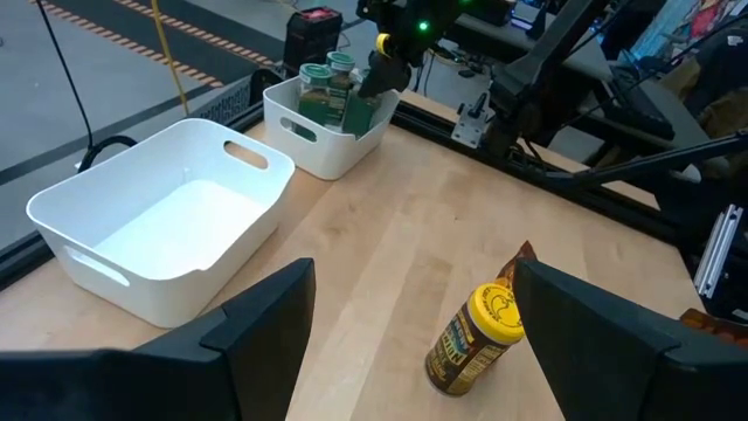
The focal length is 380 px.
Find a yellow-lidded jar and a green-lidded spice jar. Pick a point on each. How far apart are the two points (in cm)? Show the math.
Yellow-lidded jar: at (484, 329), depth ≈ 28.4 cm
Green-lidded spice jar: at (362, 107), depth ≈ 54.8 cm
Difference across the image ≈ 26.2 cm
Depth difference = 54.8 - 28.4 = 26.4 cm
Total distance = sqrt(difference across the image^2 + depth difference^2) = sqrt(26.2^2 + 26.4^2) = 37.2 cm
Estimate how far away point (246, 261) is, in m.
0.39
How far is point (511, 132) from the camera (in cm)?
65.8
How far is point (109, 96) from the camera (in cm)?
192.1
